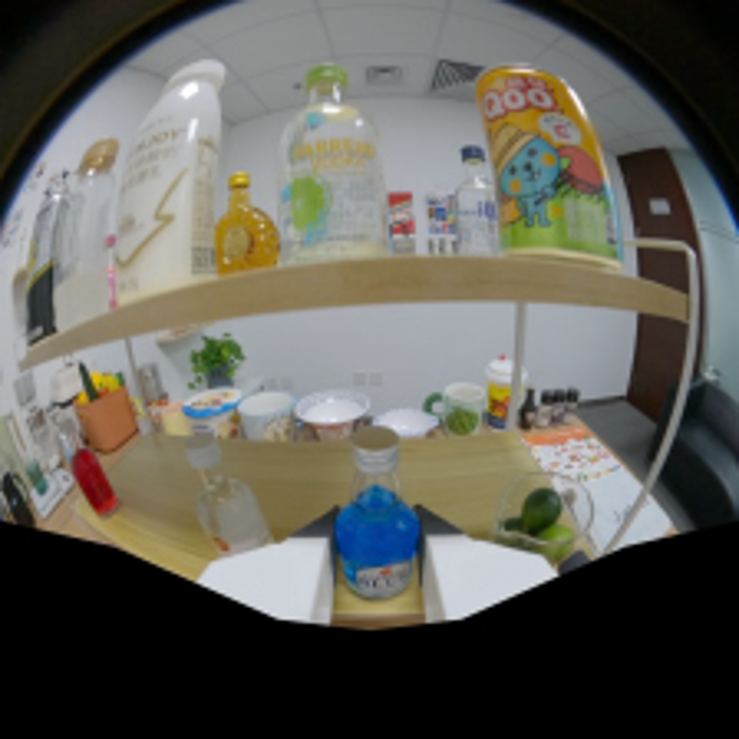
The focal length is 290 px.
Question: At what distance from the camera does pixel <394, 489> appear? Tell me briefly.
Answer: Roughly 12.2cm from the viewpoint.

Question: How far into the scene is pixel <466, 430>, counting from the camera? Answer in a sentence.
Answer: I'd say 55.1cm.

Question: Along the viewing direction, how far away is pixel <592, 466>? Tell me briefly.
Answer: 40.0cm or so.

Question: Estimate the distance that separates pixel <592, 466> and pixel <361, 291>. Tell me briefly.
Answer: About 57.7cm, straight-line.

